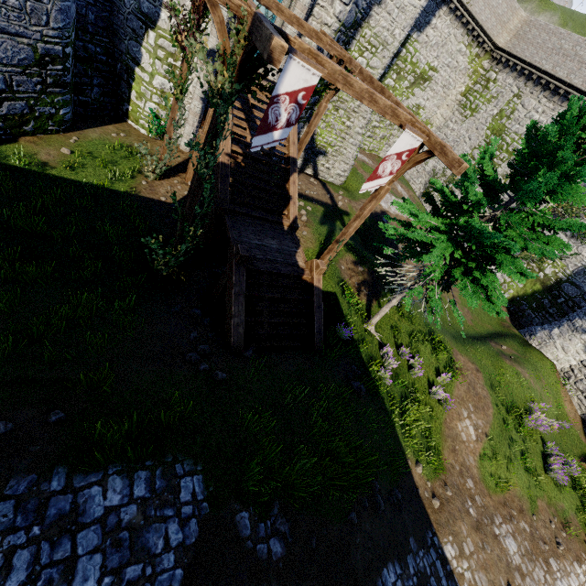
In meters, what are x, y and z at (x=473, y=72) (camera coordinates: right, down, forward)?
(18.24, -22.21, 29.55)

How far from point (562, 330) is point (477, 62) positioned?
26.9 metres

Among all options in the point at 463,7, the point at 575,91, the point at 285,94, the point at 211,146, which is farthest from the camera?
the point at 463,7

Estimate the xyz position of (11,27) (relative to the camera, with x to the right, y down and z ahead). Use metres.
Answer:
(-8.53, -8.06, 8.88)

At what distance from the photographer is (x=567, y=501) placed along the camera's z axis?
540 inches

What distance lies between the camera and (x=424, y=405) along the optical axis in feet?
40.5

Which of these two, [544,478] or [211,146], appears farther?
[544,478]

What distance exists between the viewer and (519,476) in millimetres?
12898

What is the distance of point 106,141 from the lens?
1342 cm

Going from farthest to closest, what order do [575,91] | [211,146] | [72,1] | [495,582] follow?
1. [575,91]
2. [72,1]
3. [495,582]
4. [211,146]

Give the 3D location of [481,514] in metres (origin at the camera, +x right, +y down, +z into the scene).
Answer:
(6.86, 8.07, 10.69)

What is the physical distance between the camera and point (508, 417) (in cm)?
1457

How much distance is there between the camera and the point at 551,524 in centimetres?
1247

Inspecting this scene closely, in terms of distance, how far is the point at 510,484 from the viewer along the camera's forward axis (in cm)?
1229

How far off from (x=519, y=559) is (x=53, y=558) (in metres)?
14.4

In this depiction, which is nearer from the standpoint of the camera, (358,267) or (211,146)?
(211,146)

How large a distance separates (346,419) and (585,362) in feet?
70.3

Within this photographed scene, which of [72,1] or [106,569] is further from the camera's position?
[72,1]

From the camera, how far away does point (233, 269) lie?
28.3 ft

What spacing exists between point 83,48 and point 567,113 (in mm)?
17862

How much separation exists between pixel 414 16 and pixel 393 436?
74.8 ft

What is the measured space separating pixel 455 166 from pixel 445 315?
1422 centimetres

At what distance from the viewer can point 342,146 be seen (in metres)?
21.7
